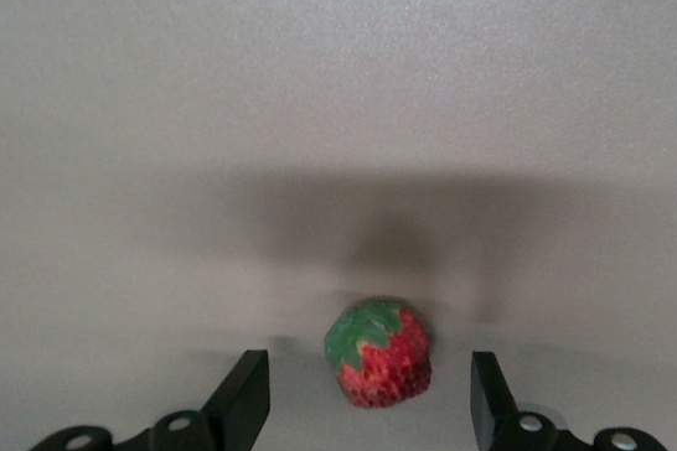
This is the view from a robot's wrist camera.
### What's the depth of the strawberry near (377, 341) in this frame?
14.0 cm

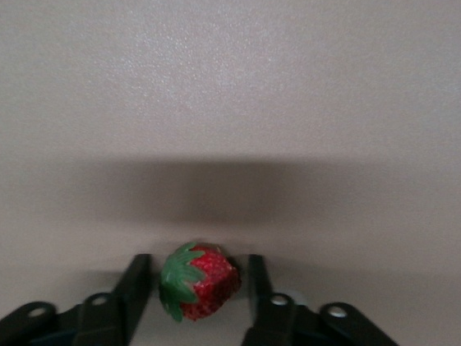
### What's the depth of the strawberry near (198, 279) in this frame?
12.6 cm

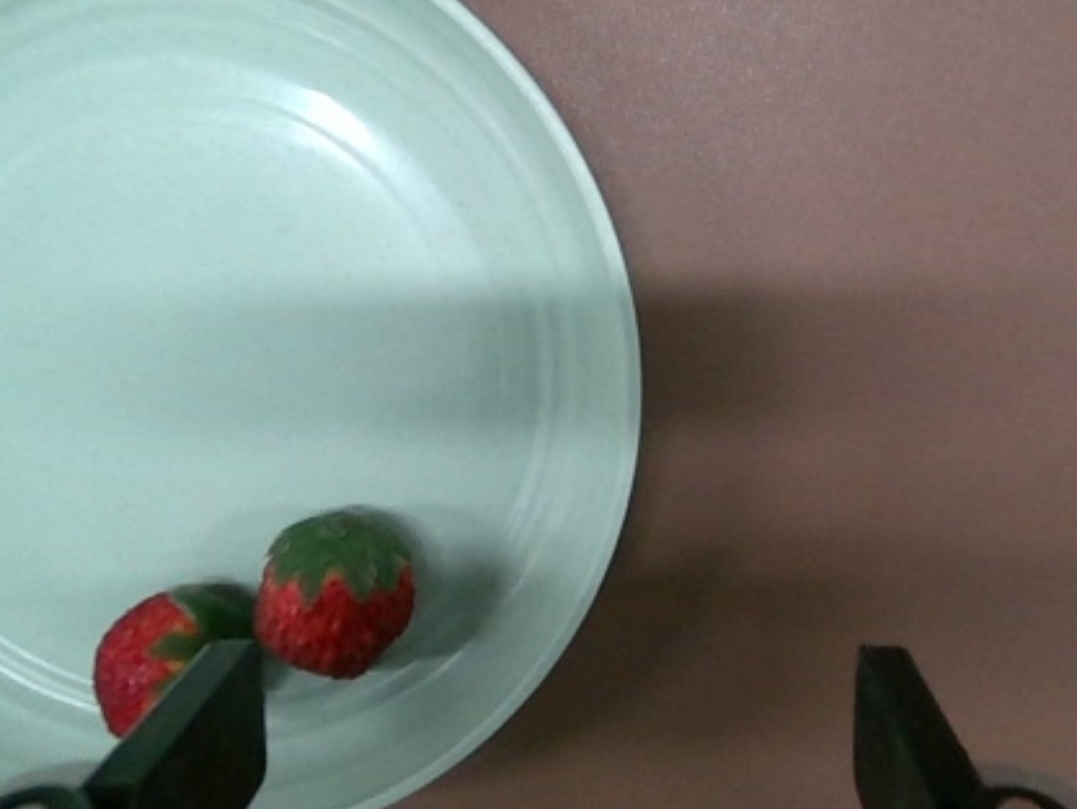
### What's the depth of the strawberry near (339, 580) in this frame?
20.1 cm

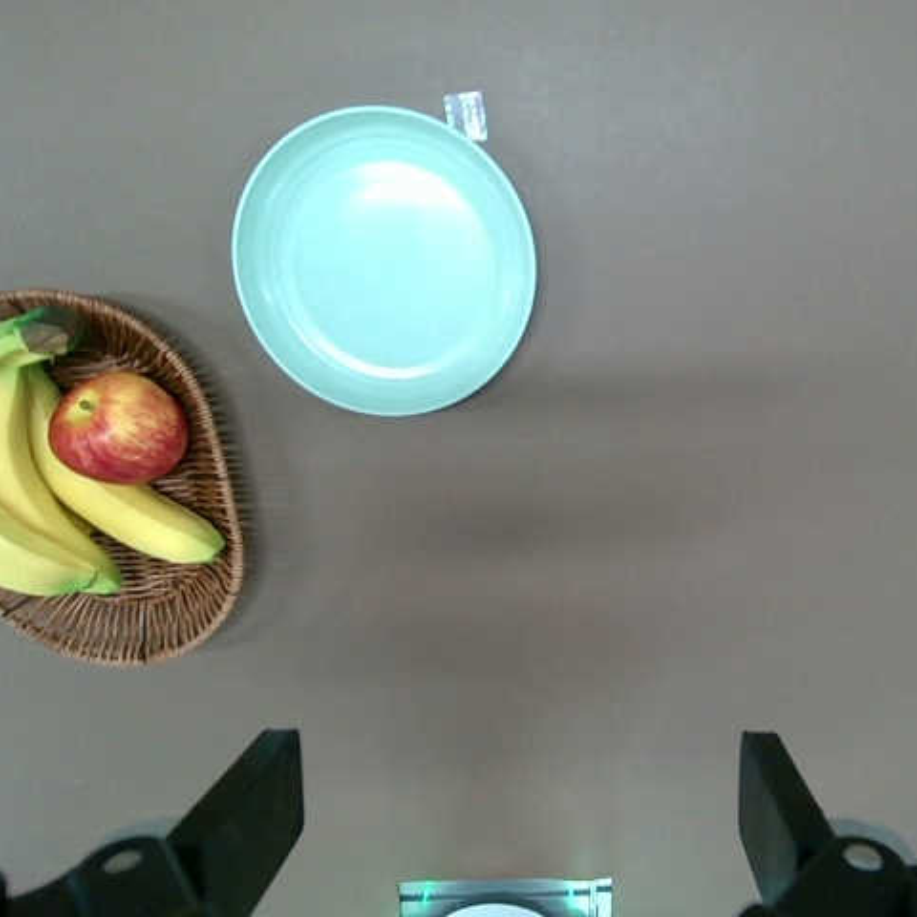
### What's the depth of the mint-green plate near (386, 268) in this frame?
50.5 cm

